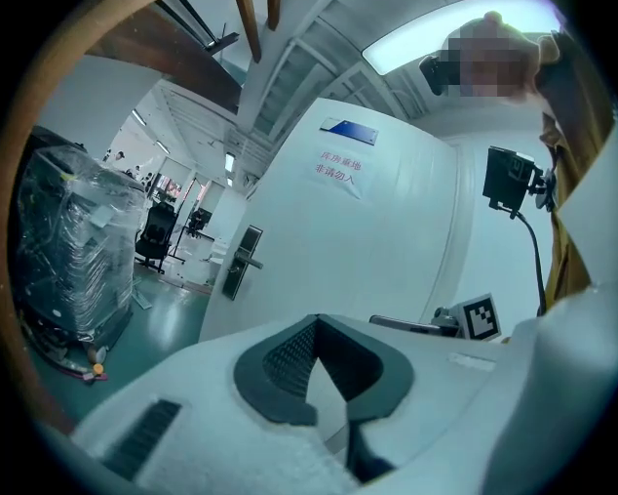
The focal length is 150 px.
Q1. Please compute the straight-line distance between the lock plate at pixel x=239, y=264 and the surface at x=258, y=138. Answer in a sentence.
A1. distance from the lock plate at pixel x=239, y=264 to the surface at x=258, y=138 is roughly 209.9 centimeters

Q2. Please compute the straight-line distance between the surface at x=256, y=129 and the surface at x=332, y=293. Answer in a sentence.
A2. distance from the surface at x=256, y=129 to the surface at x=332, y=293 is roughly 234.1 centimeters

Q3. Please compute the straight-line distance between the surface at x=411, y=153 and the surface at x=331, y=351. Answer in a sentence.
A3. distance from the surface at x=411, y=153 to the surface at x=331, y=351 is roughly 85.7 centimeters

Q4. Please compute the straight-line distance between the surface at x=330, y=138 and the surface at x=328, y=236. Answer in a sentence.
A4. distance from the surface at x=330, y=138 to the surface at x=328, y=236 is roughly 49.2 centimeters

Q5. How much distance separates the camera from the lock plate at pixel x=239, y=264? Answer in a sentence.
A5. The range from the camera to the lock plate at pixel x=239, y=264 is 59.6 centimeters.

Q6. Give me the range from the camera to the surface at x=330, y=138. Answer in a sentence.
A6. Seen from the camera, the surface at x=330, y=138 lies at a depth of 61.2 centimeters.

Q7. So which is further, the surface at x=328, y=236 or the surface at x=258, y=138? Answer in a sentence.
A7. Of the surface at x=328, y=236 and the surface at x=258, y=138, the more distant from the viewpoint is the surface at x=258, y=138.

